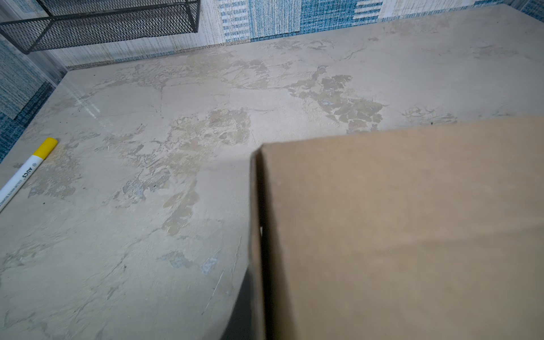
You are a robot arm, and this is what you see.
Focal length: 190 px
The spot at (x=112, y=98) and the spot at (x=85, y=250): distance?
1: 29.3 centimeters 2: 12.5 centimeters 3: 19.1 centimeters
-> 1: 29.3 centimeters
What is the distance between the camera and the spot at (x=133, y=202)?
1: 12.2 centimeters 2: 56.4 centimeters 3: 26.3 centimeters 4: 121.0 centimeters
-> 3: 26.3 centimeters
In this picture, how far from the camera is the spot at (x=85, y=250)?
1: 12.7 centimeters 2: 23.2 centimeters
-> 2: 23.2 centimeters
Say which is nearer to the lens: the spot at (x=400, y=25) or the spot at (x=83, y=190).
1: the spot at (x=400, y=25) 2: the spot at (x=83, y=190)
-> 2: the spot at (x=83, y=190)
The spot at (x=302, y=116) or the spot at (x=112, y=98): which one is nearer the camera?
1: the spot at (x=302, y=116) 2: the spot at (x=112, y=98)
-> 1: the spot at (x=302, y=116)
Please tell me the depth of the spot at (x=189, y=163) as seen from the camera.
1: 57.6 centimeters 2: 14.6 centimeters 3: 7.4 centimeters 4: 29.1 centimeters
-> 4: 29.1 centimeters
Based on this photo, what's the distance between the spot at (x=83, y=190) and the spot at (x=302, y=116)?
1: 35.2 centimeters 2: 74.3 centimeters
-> 1: 35.2 centimeters
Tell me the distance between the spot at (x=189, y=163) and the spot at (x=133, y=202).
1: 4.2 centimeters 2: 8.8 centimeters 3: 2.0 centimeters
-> 2: 8.8 centimeters
